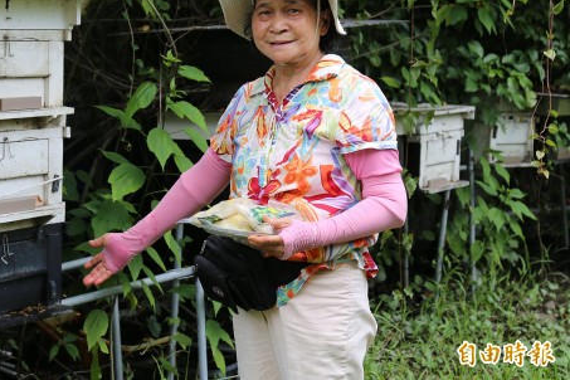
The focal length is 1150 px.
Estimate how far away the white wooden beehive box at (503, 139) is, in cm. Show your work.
Edge pixels: (473, 133), (534, 133)
Actual size ~ 32.2 cm
Size in pixels = 534 - 473 = 61 px
Depth = focal length * actual size / size in pixels = 1150 * 32.2 / 61 = 607.0 cm
